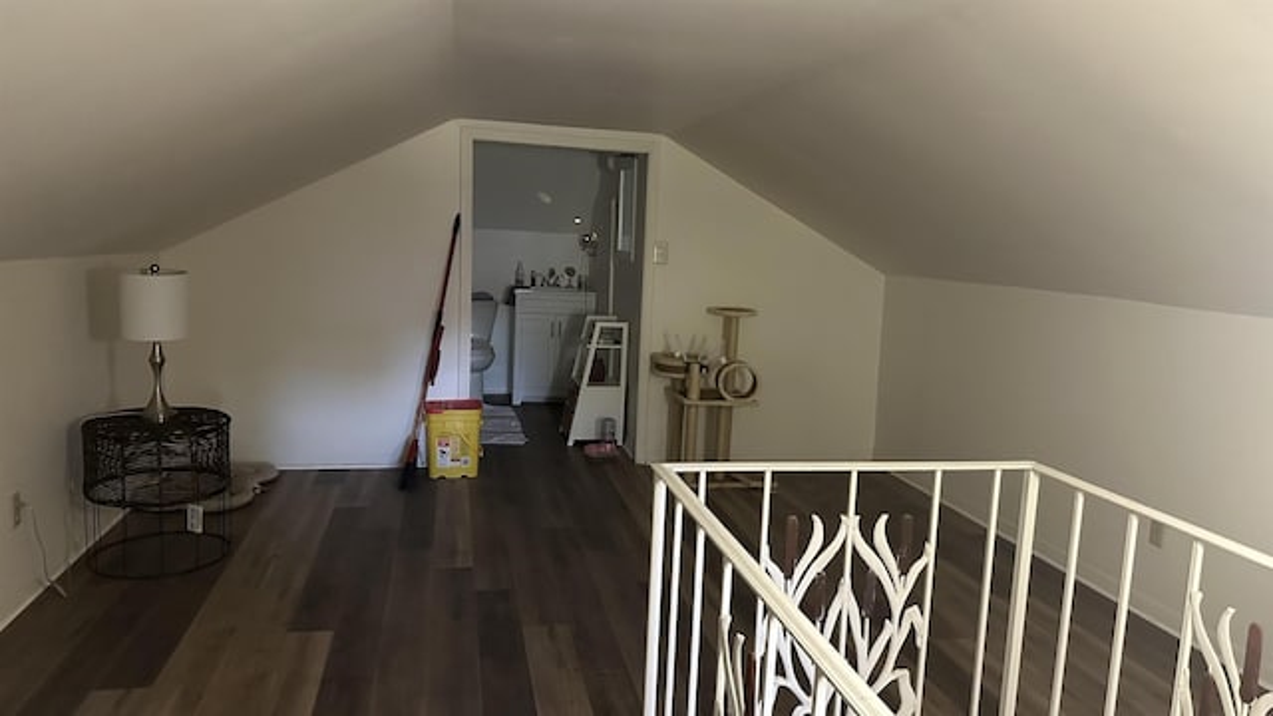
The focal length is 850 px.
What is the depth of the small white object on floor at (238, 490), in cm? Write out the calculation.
Edges: (209, 512), (264, 461)
True span ≈ 35.5 cm
Apparent span = √((264 − 209)² + (512 − 461)²) = 75 px
Depth = focal length × true span ÷ apparent span = 850 × 35.5 ÷ 75 = 402.3 cm
